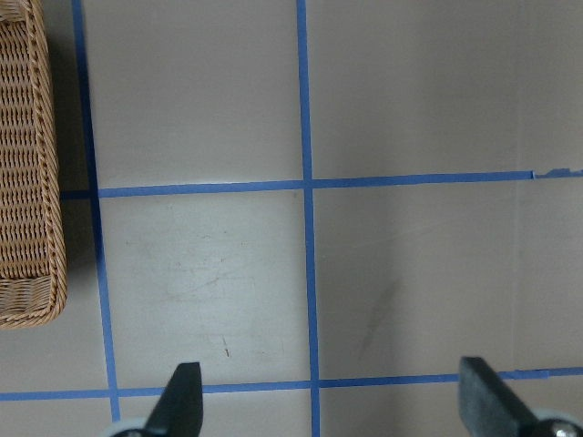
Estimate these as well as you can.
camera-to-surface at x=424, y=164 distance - 47.0 cm
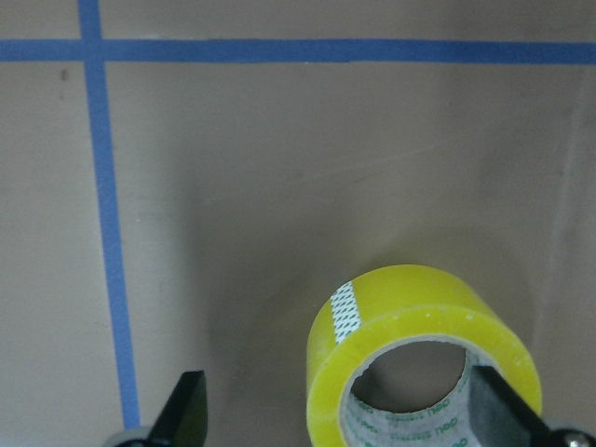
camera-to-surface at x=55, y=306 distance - 23.8 cm
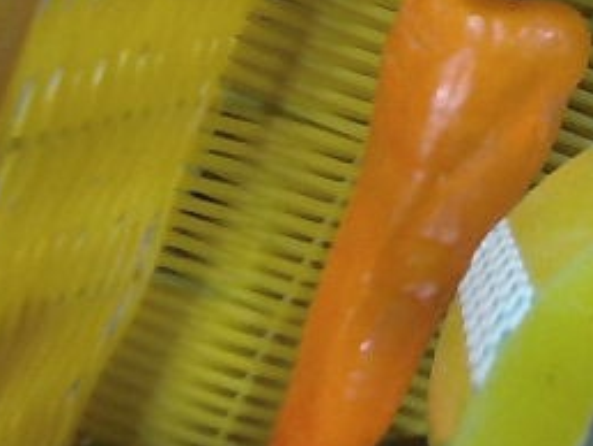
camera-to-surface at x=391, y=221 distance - 20.6 cm
